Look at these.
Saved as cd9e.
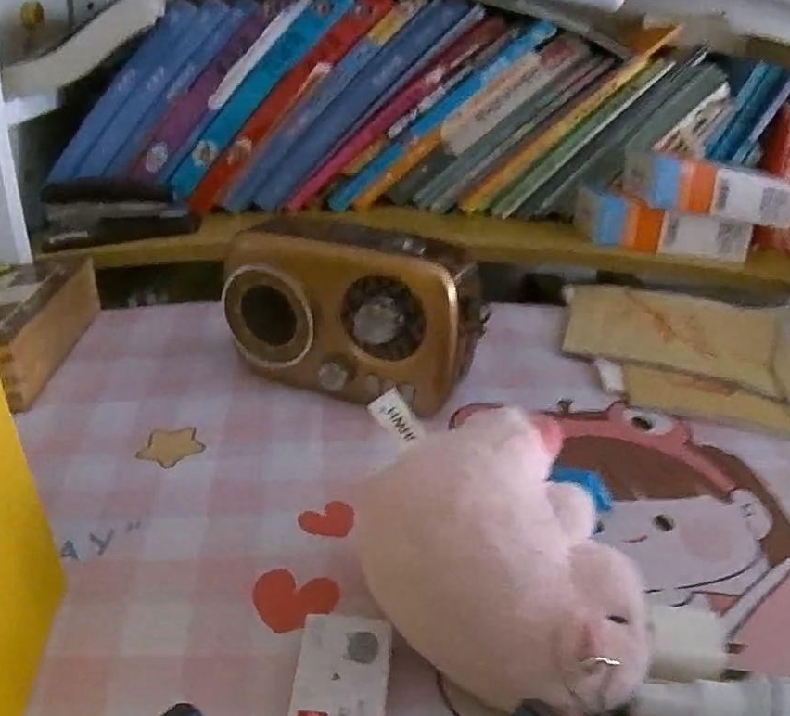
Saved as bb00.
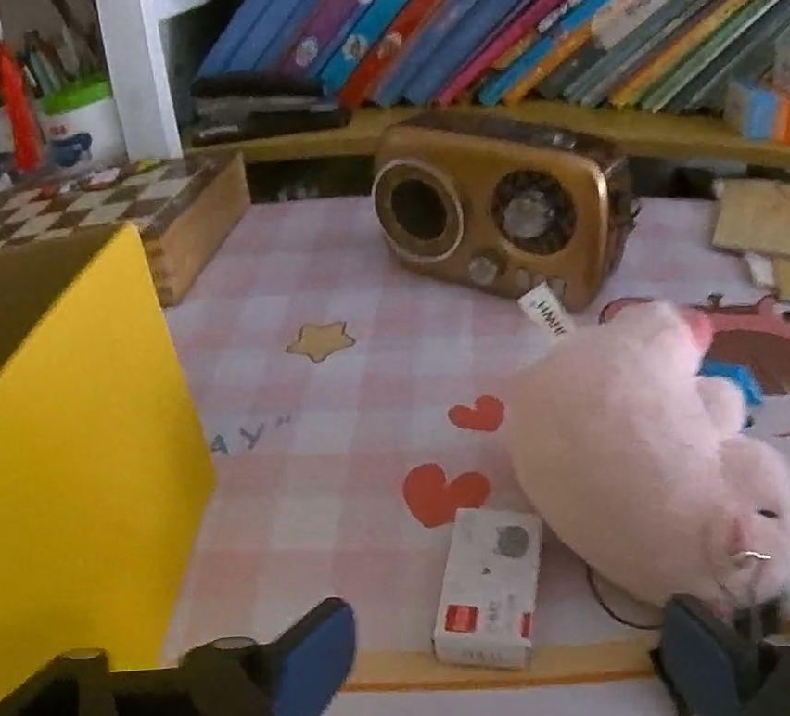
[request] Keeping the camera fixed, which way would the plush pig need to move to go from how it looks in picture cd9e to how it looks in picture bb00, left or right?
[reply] right
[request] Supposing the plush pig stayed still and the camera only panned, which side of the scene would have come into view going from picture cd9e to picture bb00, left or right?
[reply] left
